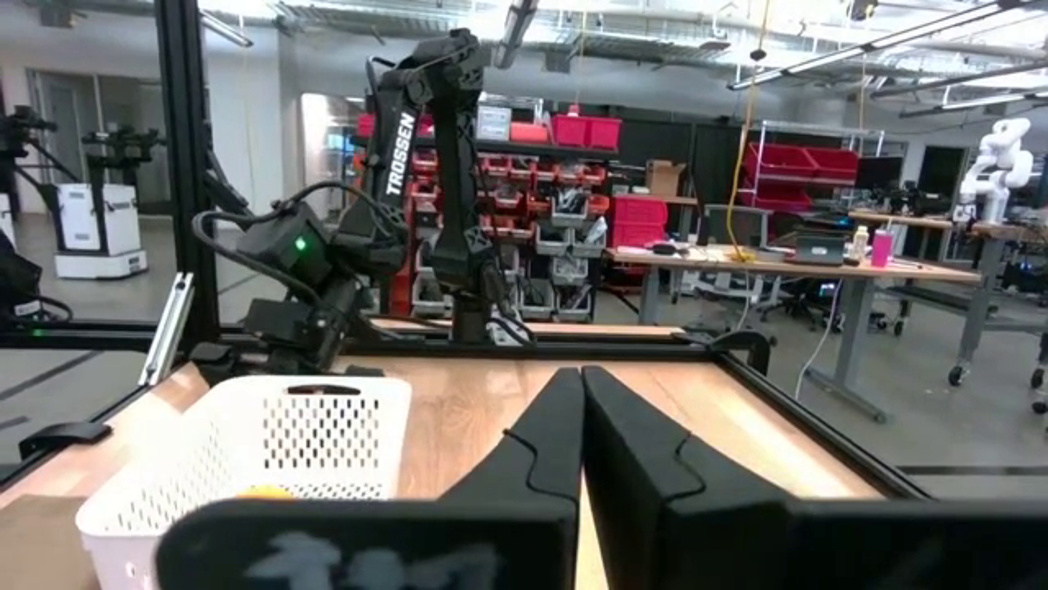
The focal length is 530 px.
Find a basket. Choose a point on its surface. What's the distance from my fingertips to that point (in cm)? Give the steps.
Where the fingertips would meet: pixel (577, 387), depth ≈ 10.9 cm
Basket: pixel (315, 444), depth ≈ 43.2 cm
Ahead = object depth - fingertip depth = 43.2 - 10.9 = 32.3 cm
Right of the fingertips ≈ -18.3 cm
Down from the fingertips ≈ 10.3 cm
Total distance = √(ahead² + right² + down²) = √(32.3² + (-18.3)² + 10.3²) = 38.5 cm
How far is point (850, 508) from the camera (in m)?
0.034
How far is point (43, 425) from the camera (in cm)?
199.7
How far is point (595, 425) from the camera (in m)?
0.082
